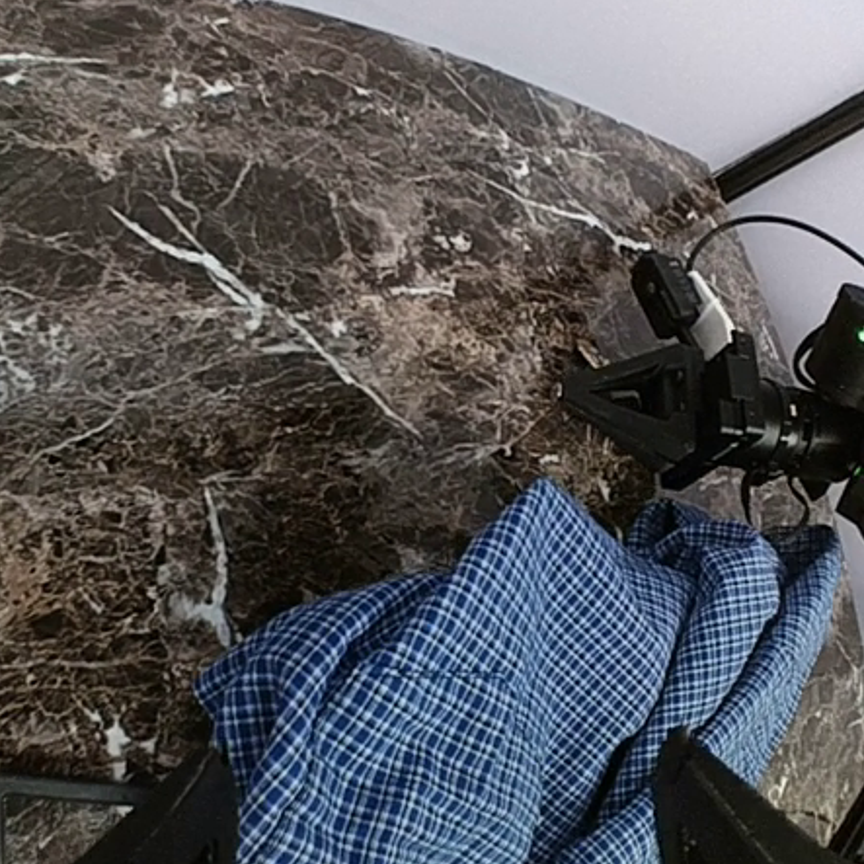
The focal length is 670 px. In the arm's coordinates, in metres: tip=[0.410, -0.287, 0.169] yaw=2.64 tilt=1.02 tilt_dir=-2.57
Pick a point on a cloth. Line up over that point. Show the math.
Cloth: pixel (420, 730)
Where the gripper would land: (164, 738)
Error right in the image ≈ 0.065 m
Error up in the image ≈ 0.007 m
Image right, in the arm's axes = (cos(yaw), sin(yaw)) = (cos(2.64), sin(2.64)) = (-0.877, 0.481)
Image up, in the arm's axes = (-sin(yaw), cos(yaw)) = (-0.481, -0.877)
Move = error right · image right + error up · image up = 0.065 · (-0.877, 0.481) + 0.007 · (-0.481, -0.877) = (-0.060, 0.025) m
New position = tip + move = (0.410, -0.287) + (-0.060, 0.025) = (0.350, -0.262) m
Distance to move = √((-0.060)² + 0.025²) = 0.065 m
Lined up already (within 0.02 m)? 0.065 ≥ 0.02, so no
